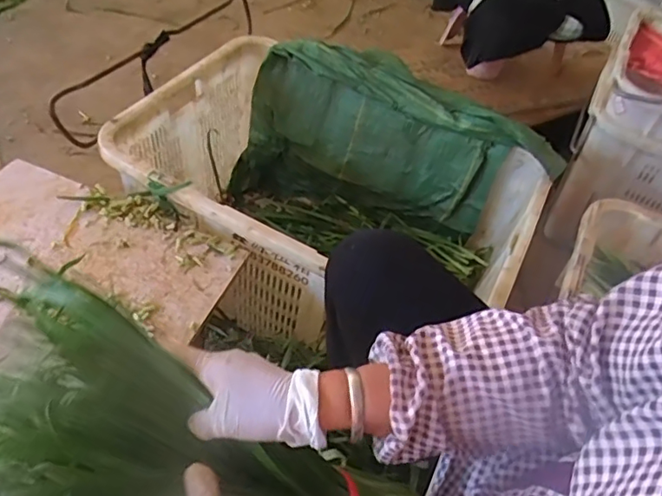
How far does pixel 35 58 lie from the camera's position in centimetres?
150.2

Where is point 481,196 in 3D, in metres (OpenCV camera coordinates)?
(0.296, -0.101, 1.086)

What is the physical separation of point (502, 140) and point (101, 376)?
2.598ft

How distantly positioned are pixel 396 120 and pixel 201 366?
2.376 ft

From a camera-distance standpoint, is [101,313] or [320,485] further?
[320,485]

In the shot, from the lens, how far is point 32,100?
1.39 meters

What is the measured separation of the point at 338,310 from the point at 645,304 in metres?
0.33

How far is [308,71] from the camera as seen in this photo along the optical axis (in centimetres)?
103.3

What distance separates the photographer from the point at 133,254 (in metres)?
0.77

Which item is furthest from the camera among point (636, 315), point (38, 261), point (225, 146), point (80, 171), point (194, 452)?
point (80, 171)

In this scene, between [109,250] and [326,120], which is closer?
[109,250]

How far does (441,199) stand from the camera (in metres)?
1.12

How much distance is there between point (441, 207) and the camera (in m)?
1.14

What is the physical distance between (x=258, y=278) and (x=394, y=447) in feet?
1.63

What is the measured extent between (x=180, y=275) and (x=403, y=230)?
53.7 centimetres

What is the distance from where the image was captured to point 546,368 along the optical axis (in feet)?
1.35

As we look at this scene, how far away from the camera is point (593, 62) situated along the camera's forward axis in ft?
5.38

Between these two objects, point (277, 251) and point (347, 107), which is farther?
point (347, 107)

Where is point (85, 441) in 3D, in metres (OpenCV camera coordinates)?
(-0.186, 0.147, 0.414)

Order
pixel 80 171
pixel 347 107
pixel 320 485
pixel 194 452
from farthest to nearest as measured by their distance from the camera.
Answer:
pixel 80 171, pixel 347 107, pixel 320 485, pixel 194 452

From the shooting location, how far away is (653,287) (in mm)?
375

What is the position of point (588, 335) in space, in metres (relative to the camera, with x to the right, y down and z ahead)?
(0.188, 0.064, 0.404)

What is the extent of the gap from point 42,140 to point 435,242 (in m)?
0.97
